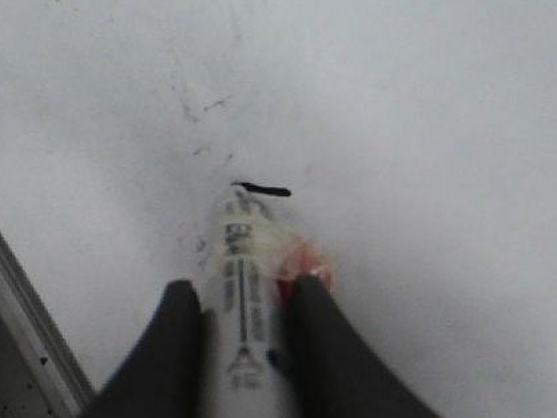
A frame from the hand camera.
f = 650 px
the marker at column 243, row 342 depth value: 10 centimetres.
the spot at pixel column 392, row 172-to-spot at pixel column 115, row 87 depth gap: 4 centimetres.
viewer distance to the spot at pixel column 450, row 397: 18 centimetres.
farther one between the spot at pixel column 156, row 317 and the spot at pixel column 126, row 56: The spot at pixel column 126, row 56.
